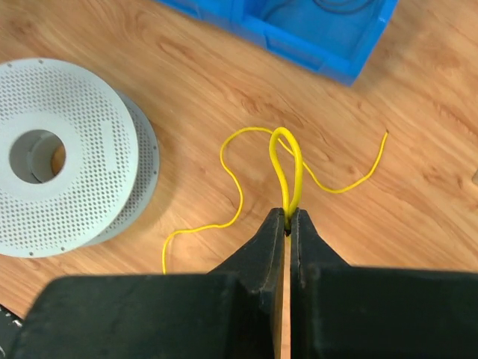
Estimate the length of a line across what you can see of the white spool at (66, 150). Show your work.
True span ≈ 18.9 cm
Opposite edges: (66, 63), (66, 251)
Span in pixels = 251 - 63 = 188 px
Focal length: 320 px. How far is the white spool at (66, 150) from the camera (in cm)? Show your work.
Depth = focal length · true span / span in pixels = 320 · 18.9 / 188 = 32.2 cm
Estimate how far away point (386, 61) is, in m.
0.412
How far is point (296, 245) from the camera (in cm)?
9.8
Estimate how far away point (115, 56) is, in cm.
39.2
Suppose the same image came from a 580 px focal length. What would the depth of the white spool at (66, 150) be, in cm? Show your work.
Depth = focal length · true span / span in pixels = 580 · 18.9 / 188 = 58.3 cm
